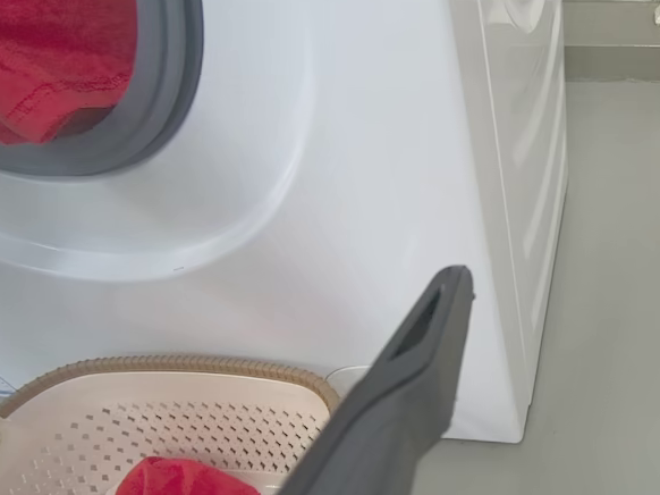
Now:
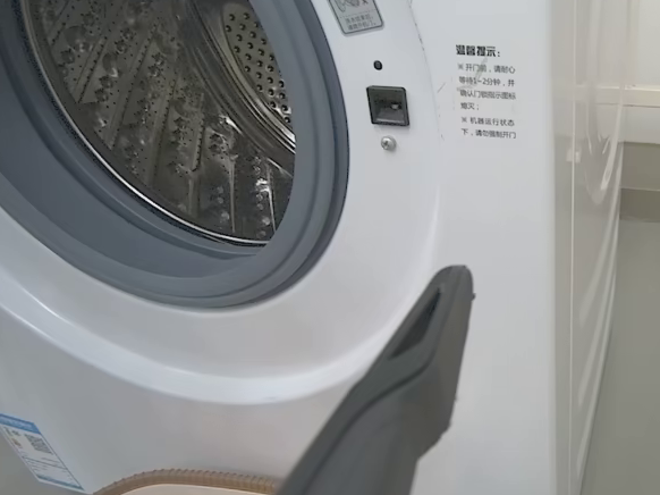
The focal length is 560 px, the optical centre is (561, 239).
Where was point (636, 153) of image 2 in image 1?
[585, 10]
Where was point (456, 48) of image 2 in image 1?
out of view
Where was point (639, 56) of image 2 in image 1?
out of view
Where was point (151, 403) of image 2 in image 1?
[55, 291]
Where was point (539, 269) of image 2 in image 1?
[440, 77]
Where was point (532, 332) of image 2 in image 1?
[446, 158]
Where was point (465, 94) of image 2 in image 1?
out of view
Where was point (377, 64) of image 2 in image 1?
out of view
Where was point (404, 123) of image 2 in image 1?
out of view
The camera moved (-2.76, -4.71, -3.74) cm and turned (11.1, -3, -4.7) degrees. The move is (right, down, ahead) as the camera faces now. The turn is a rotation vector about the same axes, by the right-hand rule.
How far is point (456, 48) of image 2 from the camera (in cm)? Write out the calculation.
Match in image 1: out of view, so can't triangulate
Estimated depth ≈ 27.4 cm
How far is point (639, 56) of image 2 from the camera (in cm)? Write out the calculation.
Match in image 1: out of view, so can't triangulate
Estimated depth ≈ 123.6 cm
